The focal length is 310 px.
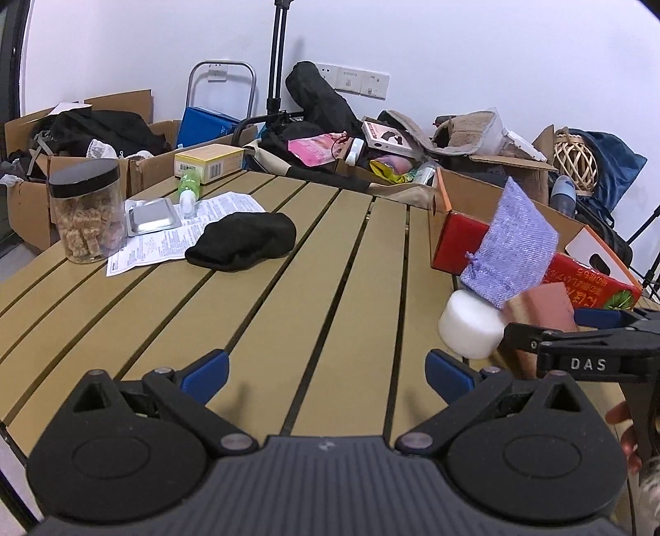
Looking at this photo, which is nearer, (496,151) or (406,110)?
(496,151)

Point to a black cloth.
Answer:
(243,241)

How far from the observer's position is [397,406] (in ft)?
0.63

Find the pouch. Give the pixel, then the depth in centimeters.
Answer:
(509, 245), 25.5 centimeters

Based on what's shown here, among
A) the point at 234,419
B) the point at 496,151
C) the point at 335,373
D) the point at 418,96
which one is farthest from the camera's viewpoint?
the point at 418,96

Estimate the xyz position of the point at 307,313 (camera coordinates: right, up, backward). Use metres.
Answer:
(-0.018, -0.031, -0.255)

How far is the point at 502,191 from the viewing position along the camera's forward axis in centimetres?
46.9

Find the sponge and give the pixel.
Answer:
(545, 307)

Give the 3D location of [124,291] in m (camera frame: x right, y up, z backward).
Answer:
(-0.188, -0.014, -0.239)

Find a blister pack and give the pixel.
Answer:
(150, 216)

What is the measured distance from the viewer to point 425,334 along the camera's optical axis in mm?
253

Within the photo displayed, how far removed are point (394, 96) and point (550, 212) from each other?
0.68 meters

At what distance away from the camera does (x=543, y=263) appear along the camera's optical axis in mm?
260

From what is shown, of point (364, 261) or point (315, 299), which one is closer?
point (315, 299)

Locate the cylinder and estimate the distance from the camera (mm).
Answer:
[470, 327], 225 mm

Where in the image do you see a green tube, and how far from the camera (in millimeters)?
(189, 187), 385 millimeters

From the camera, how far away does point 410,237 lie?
0.40 metres

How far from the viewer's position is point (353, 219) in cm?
42.1

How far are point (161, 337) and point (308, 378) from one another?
11.5 cm

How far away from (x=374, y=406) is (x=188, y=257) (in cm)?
21.9

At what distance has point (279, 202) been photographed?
439mm

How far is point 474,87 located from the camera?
798 mm

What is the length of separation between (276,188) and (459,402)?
46.2 cm
